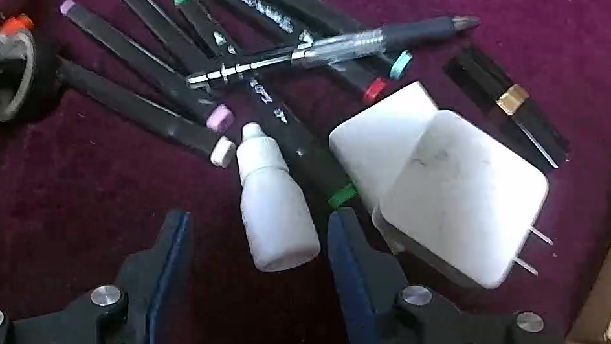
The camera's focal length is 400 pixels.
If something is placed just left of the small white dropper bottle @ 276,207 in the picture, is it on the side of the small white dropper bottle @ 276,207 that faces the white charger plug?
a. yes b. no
b. no
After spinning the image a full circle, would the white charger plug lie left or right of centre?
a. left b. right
b. right
